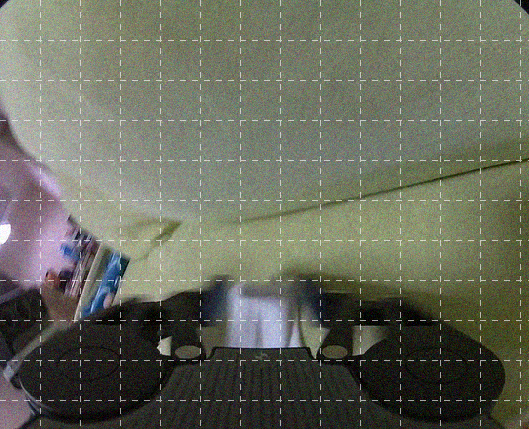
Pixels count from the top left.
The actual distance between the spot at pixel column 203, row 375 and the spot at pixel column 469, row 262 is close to 11.9 cm.
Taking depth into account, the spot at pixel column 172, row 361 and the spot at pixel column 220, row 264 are 21.9 cm apart.
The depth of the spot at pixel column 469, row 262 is 8.8 cm.
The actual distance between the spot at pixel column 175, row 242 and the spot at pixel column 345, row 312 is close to 42.3 cm.
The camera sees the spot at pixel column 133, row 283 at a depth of 64.6 cm.
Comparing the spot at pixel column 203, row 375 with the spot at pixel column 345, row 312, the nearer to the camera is the spot at pixel column 203, row 375.
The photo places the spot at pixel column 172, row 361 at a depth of 5.4 cm.
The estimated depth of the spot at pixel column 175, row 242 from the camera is 45.1 cm.
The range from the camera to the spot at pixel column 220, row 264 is 27.1 cm.
